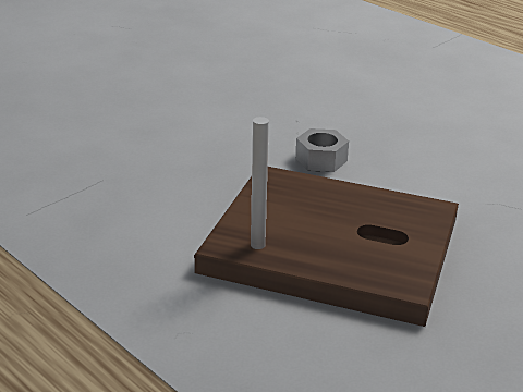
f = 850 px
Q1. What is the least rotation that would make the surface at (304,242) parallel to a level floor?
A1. 0 degrees

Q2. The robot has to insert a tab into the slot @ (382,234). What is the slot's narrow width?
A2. 1 cm

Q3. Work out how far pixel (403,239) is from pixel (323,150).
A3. 6 cm

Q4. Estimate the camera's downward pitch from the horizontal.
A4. 32 degrees

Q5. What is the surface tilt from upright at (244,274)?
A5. 0 degrees

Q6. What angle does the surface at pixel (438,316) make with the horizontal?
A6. 0 degrees

